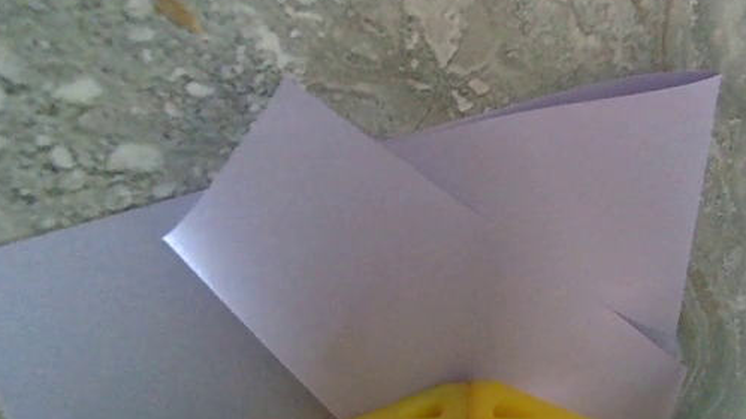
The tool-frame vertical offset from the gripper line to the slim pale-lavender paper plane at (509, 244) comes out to 2.9cm up.
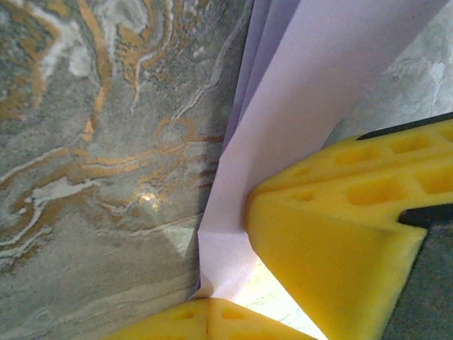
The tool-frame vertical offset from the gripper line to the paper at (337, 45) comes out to 7.2cm up.
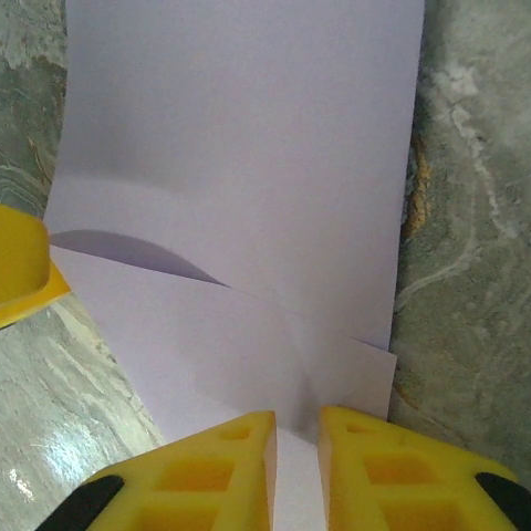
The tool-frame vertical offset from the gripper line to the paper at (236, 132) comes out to 5.8cm up.
